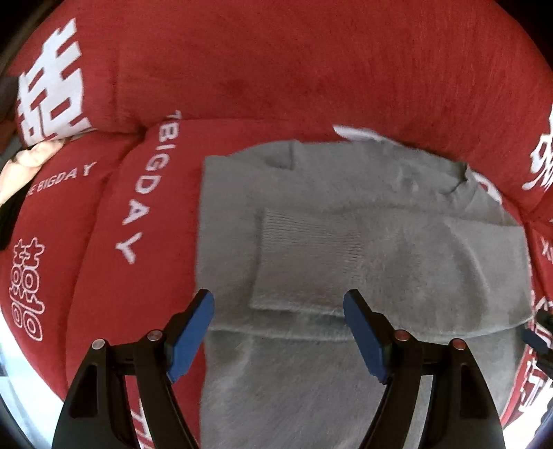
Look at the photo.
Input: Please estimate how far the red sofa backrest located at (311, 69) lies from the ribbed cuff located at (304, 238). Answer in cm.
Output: About 15 cm.
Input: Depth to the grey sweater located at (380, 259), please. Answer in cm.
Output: About 16 cm.
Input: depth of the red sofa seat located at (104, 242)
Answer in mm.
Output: About 185 mm.
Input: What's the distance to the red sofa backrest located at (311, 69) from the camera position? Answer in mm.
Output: About 147 mm.
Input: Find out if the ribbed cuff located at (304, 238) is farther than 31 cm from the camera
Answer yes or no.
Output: No.
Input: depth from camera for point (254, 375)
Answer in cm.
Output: About 13 cm.
